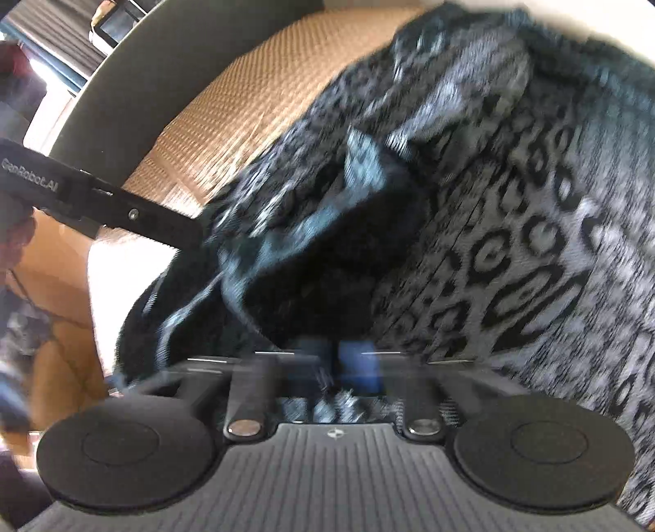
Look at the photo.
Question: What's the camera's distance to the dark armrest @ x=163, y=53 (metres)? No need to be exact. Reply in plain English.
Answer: The range from the camera to the dark armrest @ x=163, y=53 is 0.45 m.

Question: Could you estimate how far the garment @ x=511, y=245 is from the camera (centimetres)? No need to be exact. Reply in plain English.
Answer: The range from the camera to the garment @ x=511, y=245 is 15 cm.

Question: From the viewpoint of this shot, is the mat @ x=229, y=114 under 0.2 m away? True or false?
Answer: False

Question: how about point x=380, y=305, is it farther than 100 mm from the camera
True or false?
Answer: True

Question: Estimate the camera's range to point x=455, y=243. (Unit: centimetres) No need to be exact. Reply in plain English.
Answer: In this image, the depth of point x=455, y=243 is roughly 17 cm.

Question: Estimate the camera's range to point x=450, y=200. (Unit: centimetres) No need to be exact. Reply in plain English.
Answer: Looking through the camera, point x=450, y=200 is about 18 cm away.

